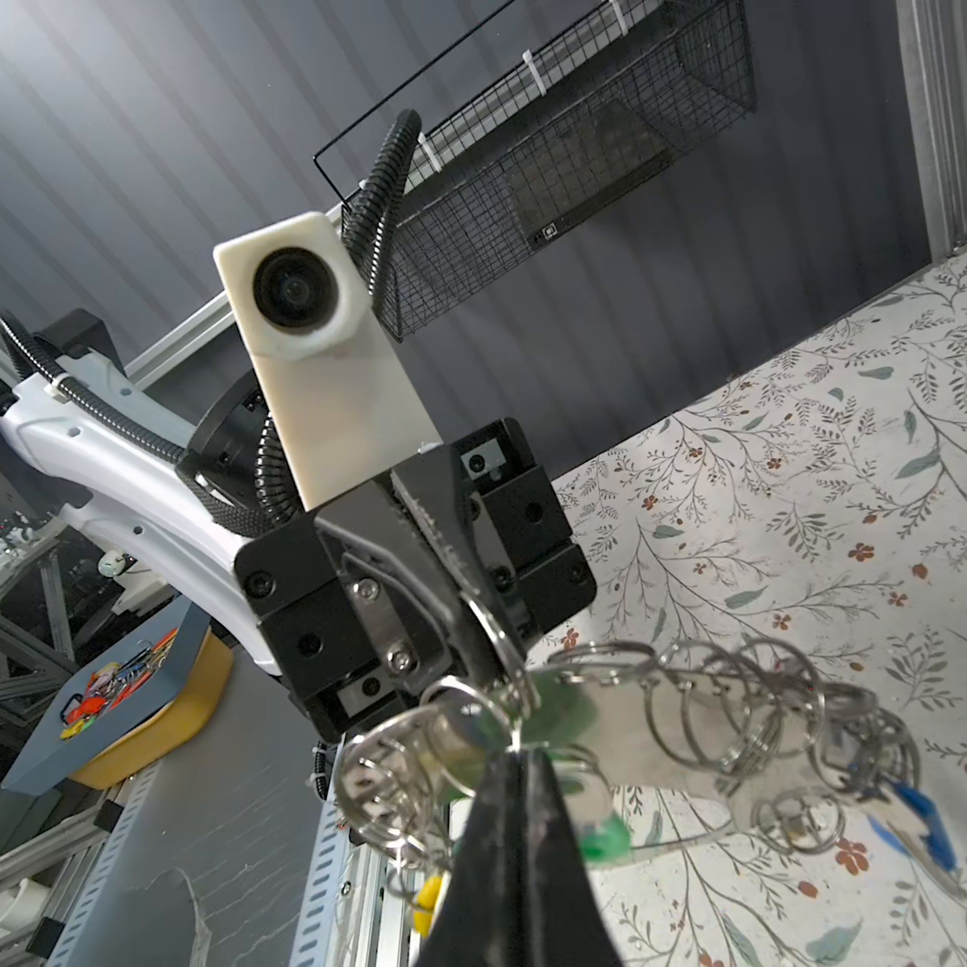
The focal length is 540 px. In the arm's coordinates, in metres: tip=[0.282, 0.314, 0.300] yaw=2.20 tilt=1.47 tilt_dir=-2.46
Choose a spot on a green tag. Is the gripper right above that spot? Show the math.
Green tag: at (562, 720)
Spot straight below the gripper: below the image
Gap right in the image ≈ 0.008 m
Gap up in the image ≈ 0.010 m
Image right, in the arm's axes = (cos(yaw), sin(yaw)) = (cos(2.20), sin(2.20)) = (-0.589, 0.808)
Image up, in the arm's axes = (-sin(yaw), cos(yaw)) = (-0.808, -0.589)
Move = gap right · image right + gap up · image up = 0.008 · (-0.589, 0.808) + 0.010 · (-0.808, -0.589) = (-0.013, 0.001) m
Goal = tip + move = (0.282, 0.314) + (-0.013, 0.001) = (0.269, 0.315) m
Length of the move = √((-0.013)² + 0.001²) = 0.013 m
Lined up (within 0.02 m)? 0.013 < 0.02, so yes
